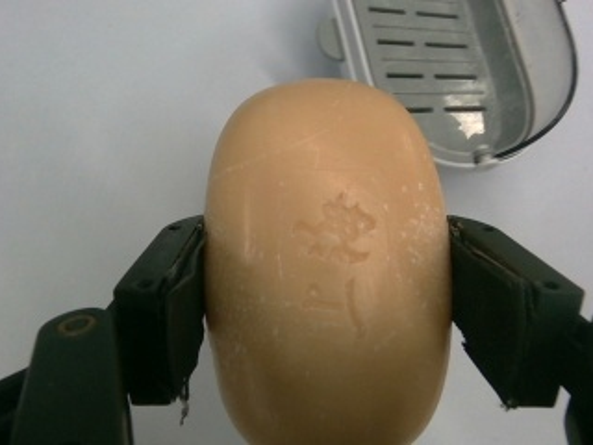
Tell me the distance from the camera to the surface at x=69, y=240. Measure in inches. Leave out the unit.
7.3
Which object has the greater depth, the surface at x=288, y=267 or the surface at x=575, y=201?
surface at x=575, y=201
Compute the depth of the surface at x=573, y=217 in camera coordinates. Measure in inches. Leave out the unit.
8.4
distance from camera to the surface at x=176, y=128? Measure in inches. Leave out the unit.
7.9
